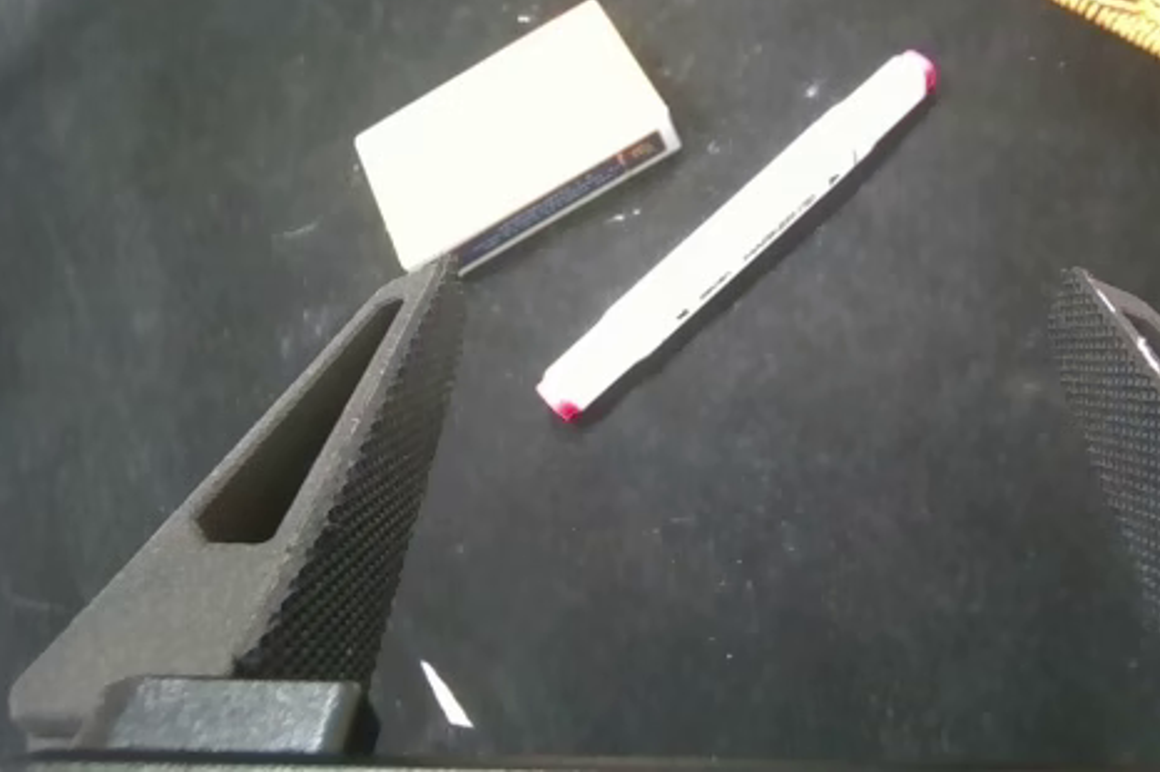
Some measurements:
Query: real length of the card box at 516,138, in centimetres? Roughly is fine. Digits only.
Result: 9
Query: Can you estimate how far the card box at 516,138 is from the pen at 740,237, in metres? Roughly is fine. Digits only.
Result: 0.08
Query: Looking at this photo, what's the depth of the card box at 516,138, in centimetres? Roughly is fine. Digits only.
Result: 26
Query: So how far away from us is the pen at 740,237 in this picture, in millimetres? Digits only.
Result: 232
